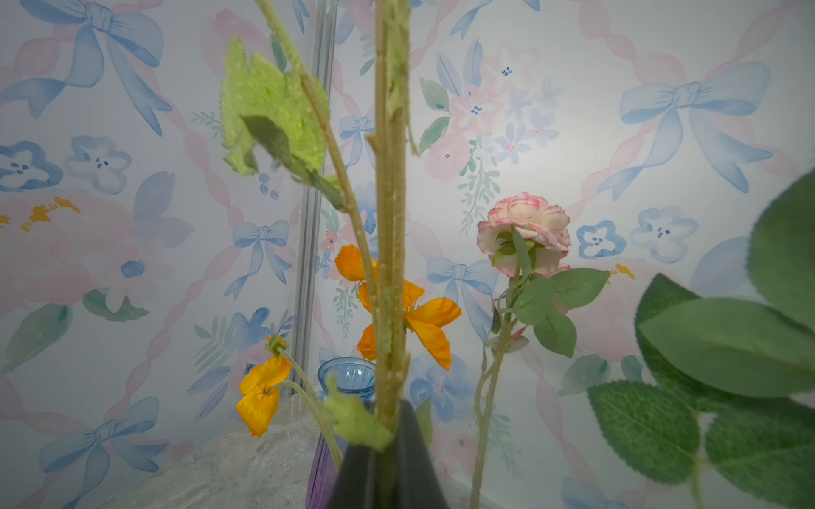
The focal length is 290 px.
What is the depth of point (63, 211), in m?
0.384
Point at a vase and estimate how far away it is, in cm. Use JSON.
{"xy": [352, 370], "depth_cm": 46.4}
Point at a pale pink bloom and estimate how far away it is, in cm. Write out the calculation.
Location: (473, 108)
Opposite edges: (450, 110), (502, 109)
Size in the image = sqrt((502 - 450)^2 + (110 - 109)^2) = 52 px
Physical size ≈ 9.7 cm
Depth = focal length * physical size / size in the image = 290 * 9.7 / 52 = 54.1 cm
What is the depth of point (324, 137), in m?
0.080
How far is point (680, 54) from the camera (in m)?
0.396
